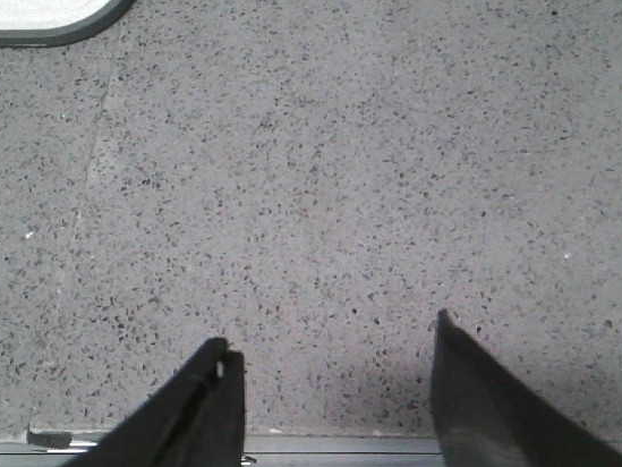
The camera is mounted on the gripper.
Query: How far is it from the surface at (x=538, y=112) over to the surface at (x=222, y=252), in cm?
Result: About 16.7 centimetres.
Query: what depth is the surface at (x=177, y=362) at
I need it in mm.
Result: About 230 millimetres.
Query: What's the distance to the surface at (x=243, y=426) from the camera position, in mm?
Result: About 116 millimetres.
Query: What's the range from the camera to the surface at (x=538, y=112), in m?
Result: About 0.272 metres.
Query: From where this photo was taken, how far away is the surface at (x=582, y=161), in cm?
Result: About 25.9 centimetres.
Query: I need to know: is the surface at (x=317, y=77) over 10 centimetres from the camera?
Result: Yes.
